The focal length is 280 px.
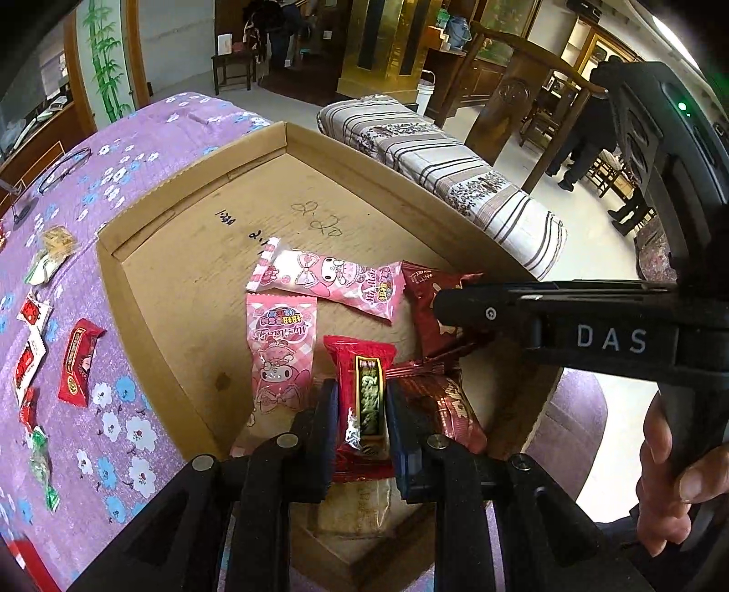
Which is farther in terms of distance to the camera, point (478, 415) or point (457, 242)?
point (457, 242)

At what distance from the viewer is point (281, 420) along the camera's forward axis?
12.5cm

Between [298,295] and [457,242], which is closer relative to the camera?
[298,295]

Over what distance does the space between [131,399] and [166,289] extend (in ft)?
0.27

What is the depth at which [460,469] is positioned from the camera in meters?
0.06

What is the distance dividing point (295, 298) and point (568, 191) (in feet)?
9.63

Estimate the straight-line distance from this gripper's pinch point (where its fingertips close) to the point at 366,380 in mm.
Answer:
15

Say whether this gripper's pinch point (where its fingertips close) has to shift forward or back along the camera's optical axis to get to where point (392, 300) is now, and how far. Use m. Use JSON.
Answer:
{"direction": "forward", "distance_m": 0.032}

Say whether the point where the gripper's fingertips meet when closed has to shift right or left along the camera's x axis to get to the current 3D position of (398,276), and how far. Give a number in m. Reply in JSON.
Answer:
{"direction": "right", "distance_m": 0.024}

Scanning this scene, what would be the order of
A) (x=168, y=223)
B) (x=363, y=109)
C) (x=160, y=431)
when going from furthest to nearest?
1. (x=363, y=109)
2. (x=168, y=223)
3. (x=160, y=431)

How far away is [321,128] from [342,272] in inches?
31.07

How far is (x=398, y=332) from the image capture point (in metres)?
0.17

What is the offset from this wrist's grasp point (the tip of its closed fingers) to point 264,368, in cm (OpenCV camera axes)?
(-4.8, -0.7, 0.2)

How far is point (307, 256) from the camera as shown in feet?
0.54

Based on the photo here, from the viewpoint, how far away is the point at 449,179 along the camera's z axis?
525 millimetres

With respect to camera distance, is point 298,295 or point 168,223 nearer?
point 298,295

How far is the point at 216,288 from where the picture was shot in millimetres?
172

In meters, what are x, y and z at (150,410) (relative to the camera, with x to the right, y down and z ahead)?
(-0.133, 0.061, 0.132)

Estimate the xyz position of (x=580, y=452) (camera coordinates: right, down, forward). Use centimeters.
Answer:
(16.8, 10.6, 14.4)

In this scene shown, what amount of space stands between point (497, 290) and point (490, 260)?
0.08 meters

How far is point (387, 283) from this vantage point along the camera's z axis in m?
0.16

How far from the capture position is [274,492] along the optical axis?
5.5 cm

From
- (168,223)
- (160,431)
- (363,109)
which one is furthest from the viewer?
(363,109)

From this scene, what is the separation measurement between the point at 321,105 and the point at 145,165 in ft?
7.34

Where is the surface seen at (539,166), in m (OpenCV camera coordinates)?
(0.511, -0.418, 0.595)

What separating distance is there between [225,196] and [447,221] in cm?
18.7

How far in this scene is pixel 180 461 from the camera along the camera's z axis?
4.82 inches
